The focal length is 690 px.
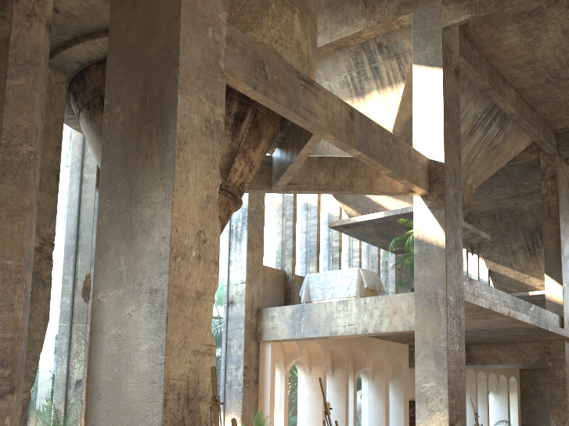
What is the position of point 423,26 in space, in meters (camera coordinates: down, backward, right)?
(-3.41, -13.44, 2.58)

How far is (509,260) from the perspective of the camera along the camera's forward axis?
24.7 meters

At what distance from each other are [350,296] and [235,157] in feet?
17.5

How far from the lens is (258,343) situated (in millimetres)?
14620

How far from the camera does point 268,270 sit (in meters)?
15.5

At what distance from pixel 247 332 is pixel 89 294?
3834mm

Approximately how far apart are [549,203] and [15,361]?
1564 centimetres

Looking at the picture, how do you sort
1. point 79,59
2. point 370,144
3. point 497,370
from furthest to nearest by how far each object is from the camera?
point 497,370 → point 370,144 → point 79,59

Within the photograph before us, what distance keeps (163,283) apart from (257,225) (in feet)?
30.7

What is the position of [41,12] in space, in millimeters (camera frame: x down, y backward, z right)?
(-1975, -7181, -2423)

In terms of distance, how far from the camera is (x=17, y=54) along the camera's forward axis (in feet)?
23.0

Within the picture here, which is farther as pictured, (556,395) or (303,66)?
(556,395)

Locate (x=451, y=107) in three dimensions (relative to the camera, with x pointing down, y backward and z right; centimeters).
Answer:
(-189, -1298, 304)

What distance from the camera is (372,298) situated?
13.1 meters

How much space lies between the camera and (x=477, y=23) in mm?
14050

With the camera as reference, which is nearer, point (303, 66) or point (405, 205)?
point (303, 66)

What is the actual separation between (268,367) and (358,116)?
6.08 metres

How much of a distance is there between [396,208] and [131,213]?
10.1m

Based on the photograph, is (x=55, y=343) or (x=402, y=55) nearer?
(x=402, y=55)

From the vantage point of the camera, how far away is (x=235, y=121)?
9742 millimetres

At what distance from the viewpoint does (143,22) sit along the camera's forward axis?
7.03 meters

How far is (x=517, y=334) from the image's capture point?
1667cm

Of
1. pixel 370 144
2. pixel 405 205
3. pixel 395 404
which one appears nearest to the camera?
pixel 370 144
